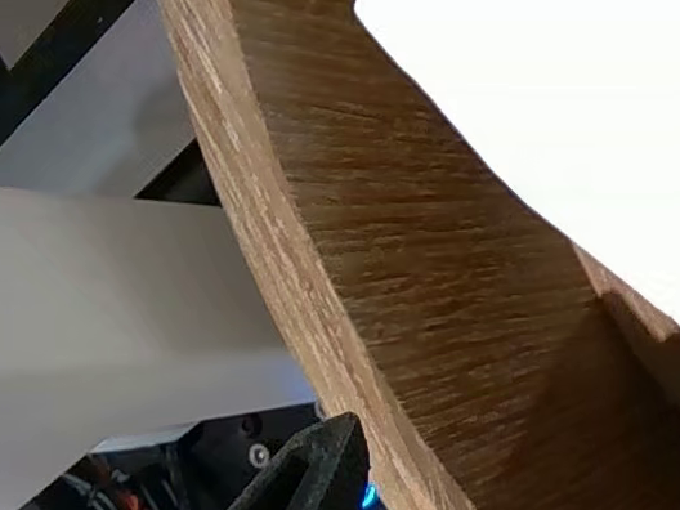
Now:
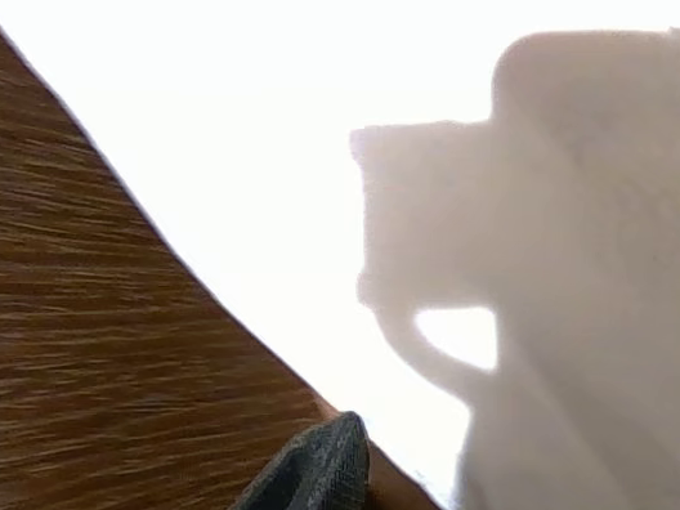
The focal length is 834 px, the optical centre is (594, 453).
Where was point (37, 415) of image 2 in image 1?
[418, 300]
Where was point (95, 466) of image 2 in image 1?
[455, 334]
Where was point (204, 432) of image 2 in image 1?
[519, 315]
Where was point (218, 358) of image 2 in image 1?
[523, 264]
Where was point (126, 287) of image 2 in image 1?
[460, 215]
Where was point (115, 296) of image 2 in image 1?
[454, 222]
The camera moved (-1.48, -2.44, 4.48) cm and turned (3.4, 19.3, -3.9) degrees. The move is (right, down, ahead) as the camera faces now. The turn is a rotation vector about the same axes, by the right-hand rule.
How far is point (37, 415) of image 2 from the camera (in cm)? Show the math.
In image 1: (418, 300)
Lens distortion: small
With the camera's turn undone = (418, 300) rotated by (-3.4, -19.3, 3.9) degrees = (104, 310)
Parallax in y = 310 - 415 = -105 px
Pixels from centre = 310 - 453 = -143 px
Depth = (focal length * move down - pixels from centre * move ahead) / parallax = (834 * (-2.44) - (-143) * 4.48) / (-105) = (-2034.96 - (-640.64)) / (-105) = -1394.32 / (-105) = 13.3 cm
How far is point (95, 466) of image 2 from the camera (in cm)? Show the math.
In image 1: (455, 334)
Lens distortion: small
With the camera's turn undone = (455, 334) rotated by (-3.4, -19.3, 3.9) degrees = (147, 353)
Parallax in y = 353 - 466 = -113 px
Pixels from centre = 353 - 453 = -100 px
Depth = (focal length * move down - pixels from centre * move ahead) / parallax = (834 * (-2.44) - (-100) * 4.48) / (-113) = (-2034.96 - (-448)) / (-113) = -1586.96 / (-113) = 14.0 cm
